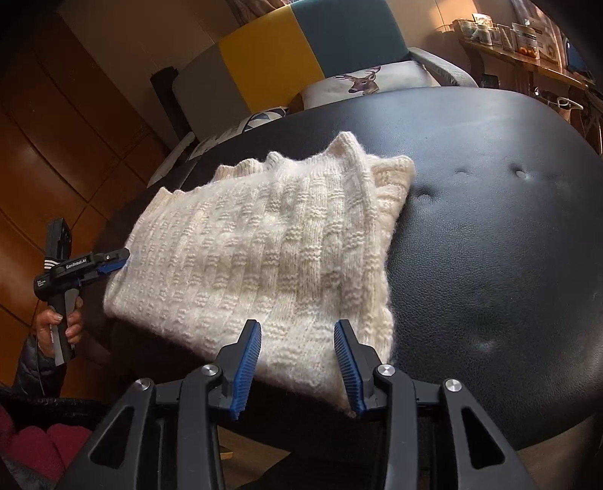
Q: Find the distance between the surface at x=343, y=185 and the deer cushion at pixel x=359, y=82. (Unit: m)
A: 0.699
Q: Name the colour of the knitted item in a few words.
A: Cream or off-white
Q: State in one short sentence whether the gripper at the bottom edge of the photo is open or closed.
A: The gripper is open.
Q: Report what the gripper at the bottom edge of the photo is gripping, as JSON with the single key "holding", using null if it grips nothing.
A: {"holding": null}
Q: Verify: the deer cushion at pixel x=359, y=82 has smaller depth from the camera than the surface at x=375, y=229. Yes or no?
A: no
